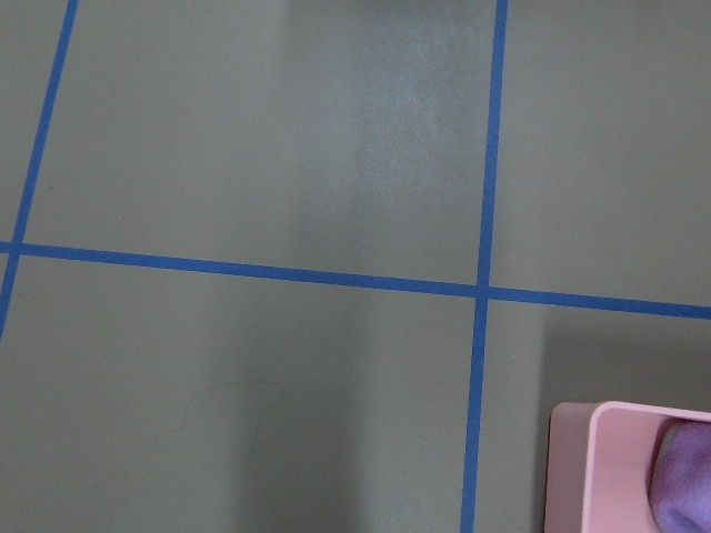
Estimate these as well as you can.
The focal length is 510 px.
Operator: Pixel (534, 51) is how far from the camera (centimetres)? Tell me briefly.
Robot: The photo places pixel (534, 51) at a depth of 44.9 cm.
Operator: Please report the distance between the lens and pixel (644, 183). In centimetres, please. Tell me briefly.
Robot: The distance between the lens and pixel (644, 183) is 42.6 cm.
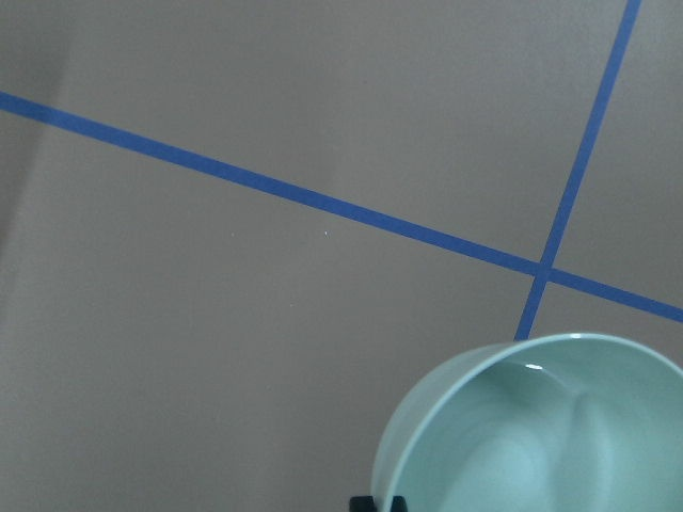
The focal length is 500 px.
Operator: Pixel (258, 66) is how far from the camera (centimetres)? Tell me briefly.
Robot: The photo places pixel (258, 66) at a depth of 34.1 cm.
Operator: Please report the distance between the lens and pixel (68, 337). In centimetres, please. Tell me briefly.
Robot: The distance between the lens and pixel (68, 337) is 33.7 cm.
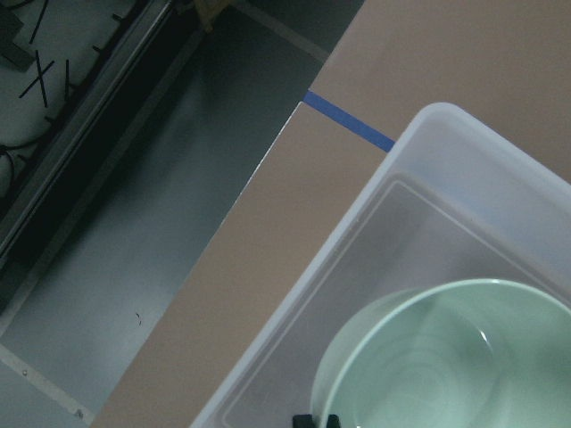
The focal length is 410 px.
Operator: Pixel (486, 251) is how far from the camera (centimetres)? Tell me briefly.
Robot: The photo places pixel (486, 251) at a depth of 29.0 cm.
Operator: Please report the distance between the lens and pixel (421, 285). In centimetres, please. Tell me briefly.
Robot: The distance between the lens and pixel (421, 285) is 28.9 cm.
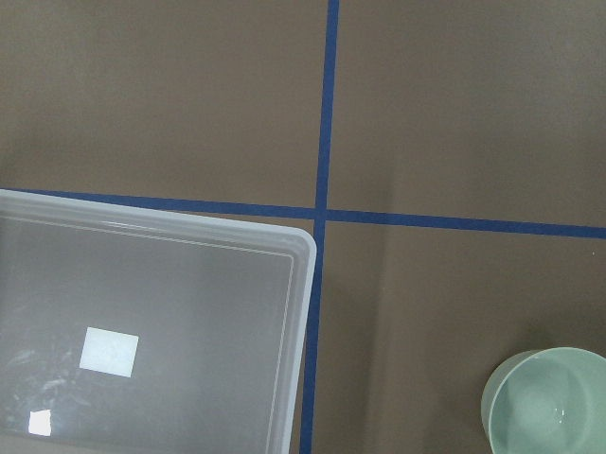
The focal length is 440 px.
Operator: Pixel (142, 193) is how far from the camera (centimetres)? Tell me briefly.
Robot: The photo places pixel (142, 193) at a depth of 38.5 cm.
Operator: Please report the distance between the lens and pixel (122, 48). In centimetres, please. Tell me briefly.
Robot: The distance between the lens and pixel (122, 48) is 39.5 cm.
